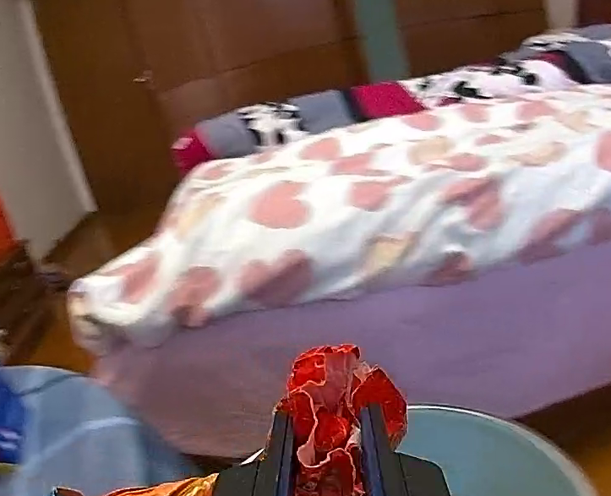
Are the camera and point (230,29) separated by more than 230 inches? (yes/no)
No
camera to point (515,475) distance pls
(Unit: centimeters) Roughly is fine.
27
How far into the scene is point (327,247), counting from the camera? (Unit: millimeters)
743
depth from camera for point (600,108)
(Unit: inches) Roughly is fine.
42
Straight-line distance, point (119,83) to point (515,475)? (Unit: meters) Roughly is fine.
3.95
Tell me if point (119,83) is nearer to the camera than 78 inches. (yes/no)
No
